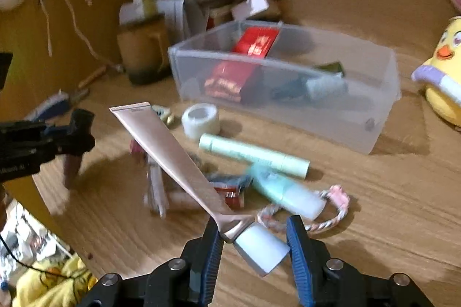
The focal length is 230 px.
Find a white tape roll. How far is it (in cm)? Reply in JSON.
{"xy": [201, 119], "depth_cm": 23.9}
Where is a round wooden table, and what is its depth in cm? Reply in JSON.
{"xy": [422, 216], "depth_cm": 15.8}
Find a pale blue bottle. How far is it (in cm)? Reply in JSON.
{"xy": [287, 192], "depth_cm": 16.5}
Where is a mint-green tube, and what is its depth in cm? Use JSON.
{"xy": [254, 156], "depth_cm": 19.9}
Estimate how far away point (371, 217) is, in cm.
16.5
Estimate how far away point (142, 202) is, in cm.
18.5
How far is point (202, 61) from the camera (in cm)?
23.0
